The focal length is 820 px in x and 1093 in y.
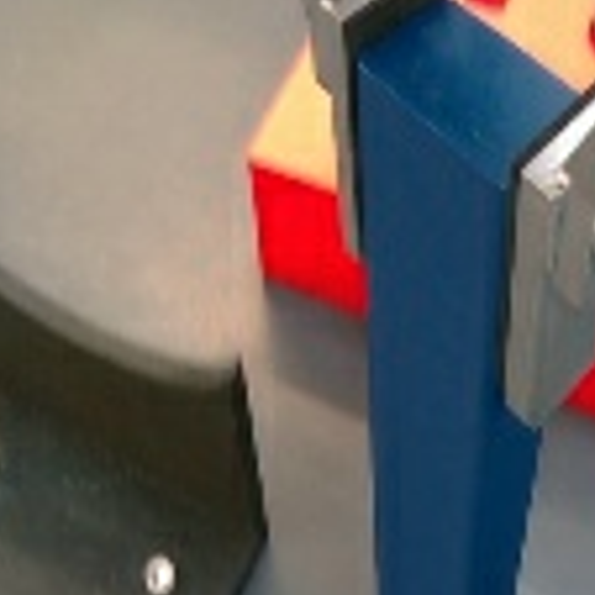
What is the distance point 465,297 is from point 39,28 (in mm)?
363

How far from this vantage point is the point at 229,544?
284mm

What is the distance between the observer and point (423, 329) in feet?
0.492

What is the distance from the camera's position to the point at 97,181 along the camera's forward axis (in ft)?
1.282

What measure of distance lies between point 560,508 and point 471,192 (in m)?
0.191

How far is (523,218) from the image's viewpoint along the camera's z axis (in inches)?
4.73

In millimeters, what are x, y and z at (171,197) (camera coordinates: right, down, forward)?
(-54, -32, 383)

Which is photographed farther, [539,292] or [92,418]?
[92,418]

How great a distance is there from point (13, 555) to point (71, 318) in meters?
0.067

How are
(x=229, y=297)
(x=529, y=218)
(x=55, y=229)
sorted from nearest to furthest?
(x=529, y=218) → (x=229, y=297) → (x=55, y=229)

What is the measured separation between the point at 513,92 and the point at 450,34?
0.55 inches

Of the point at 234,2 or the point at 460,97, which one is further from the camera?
the point at 234,2

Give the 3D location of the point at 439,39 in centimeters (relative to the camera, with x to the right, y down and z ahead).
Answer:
(2.3, -3.1, 13.4)

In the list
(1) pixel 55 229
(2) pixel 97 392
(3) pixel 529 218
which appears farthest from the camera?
(1) pixel 55 229

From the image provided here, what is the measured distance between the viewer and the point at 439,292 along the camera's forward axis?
141mm

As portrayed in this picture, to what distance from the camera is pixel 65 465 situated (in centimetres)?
30.6

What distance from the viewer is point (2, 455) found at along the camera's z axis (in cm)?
31.1

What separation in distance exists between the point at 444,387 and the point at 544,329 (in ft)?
0.093

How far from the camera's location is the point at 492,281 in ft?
0.425

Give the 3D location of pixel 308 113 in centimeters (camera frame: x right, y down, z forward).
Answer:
(0.5, -5.2, 32.9)

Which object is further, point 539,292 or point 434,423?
point 434,423

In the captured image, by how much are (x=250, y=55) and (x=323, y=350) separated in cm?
14.8

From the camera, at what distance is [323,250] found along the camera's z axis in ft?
1.077
